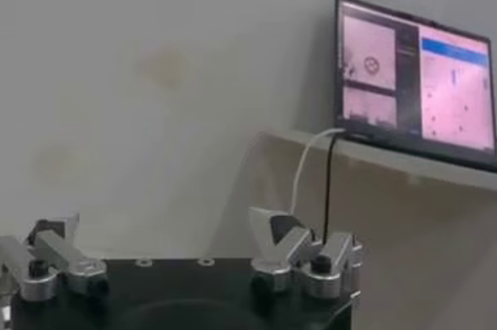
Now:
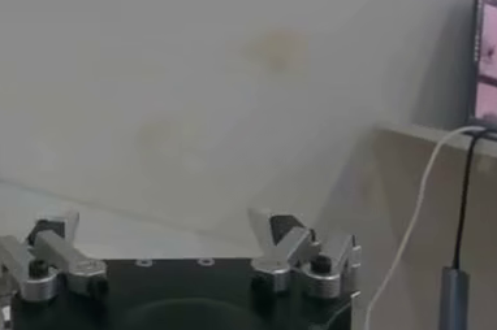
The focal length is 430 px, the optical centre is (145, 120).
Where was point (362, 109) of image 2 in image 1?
[249, 118]
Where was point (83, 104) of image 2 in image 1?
out of view
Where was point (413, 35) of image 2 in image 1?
[288, 47]
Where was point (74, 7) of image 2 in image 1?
out of view
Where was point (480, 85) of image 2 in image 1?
[345, 88]
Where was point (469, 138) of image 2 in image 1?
[329, 140]
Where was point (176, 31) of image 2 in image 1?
[66, 57]
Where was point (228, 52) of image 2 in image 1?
[119, 74]
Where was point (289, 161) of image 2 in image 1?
[187, 173]
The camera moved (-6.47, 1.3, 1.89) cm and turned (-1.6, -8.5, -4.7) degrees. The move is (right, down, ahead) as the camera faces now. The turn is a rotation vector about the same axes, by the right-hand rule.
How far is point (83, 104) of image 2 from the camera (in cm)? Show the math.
Same point in image 1: out of view, so can't triangulate
Estimated depth ≈ 69.9 cm
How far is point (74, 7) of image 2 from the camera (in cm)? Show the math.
Same point in image 1: out of view, so can't triangulate
Estimated depth ≈ 68.6 cm
